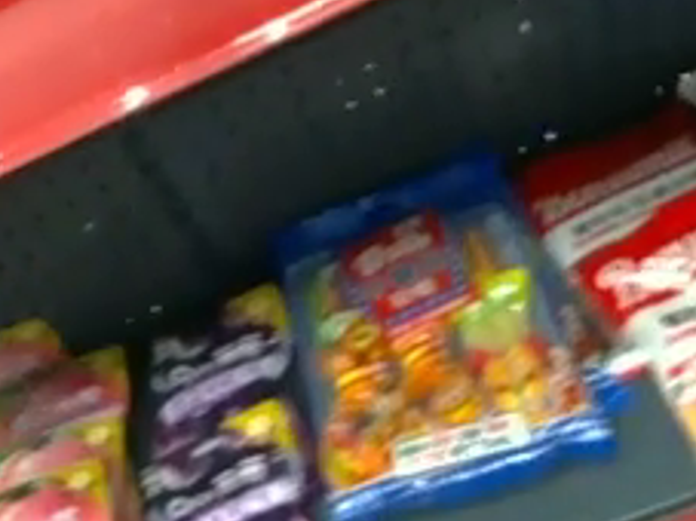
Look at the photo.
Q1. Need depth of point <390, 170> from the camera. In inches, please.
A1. 28.4

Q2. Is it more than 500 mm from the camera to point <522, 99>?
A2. yes

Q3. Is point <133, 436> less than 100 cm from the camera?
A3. yes

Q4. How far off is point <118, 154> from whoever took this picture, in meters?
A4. 0.664

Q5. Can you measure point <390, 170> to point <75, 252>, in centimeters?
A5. 22.8

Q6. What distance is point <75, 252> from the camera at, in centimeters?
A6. 71.0

